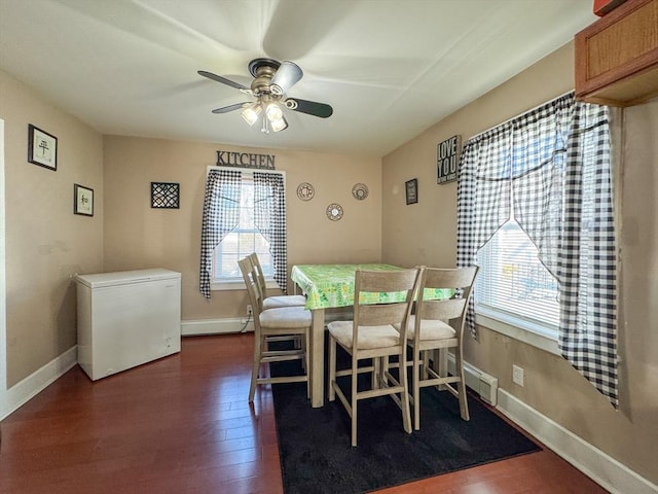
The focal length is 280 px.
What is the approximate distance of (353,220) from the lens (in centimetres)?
398

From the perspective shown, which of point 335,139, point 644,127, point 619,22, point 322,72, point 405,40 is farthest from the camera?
point 335,139

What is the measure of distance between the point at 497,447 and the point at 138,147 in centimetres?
430

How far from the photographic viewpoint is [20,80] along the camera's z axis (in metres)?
2.04

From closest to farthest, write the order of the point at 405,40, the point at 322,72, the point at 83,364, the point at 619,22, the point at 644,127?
the point at 619,22
the point at 644,127
the point at 405,40
the point at 322,72
the point at 83,364

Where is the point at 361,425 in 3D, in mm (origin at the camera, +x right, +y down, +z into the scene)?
(213, 1173, 1835)

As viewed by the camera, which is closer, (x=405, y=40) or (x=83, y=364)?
(x=405, y=40)

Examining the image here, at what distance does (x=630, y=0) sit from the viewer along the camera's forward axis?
3.41 ft

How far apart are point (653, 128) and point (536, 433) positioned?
177cm

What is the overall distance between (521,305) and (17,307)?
3.62 m

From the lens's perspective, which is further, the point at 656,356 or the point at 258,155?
the point at 258,155

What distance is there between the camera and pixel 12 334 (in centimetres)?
200

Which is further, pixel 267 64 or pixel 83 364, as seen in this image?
pixel 83 364

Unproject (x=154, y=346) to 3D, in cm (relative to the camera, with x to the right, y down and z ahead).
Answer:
(-170, 97, 272)

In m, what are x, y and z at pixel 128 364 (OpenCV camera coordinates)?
(-1.81, 1.06, 2.52)

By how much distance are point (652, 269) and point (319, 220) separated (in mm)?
3078

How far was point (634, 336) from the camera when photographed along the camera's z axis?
4.31 feet

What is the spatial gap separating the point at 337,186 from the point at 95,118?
271 cm

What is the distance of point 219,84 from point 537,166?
2.26 m

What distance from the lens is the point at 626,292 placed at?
1.34 m

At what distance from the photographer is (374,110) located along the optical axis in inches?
100.0

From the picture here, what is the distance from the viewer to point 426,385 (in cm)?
183

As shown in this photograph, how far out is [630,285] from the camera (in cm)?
133
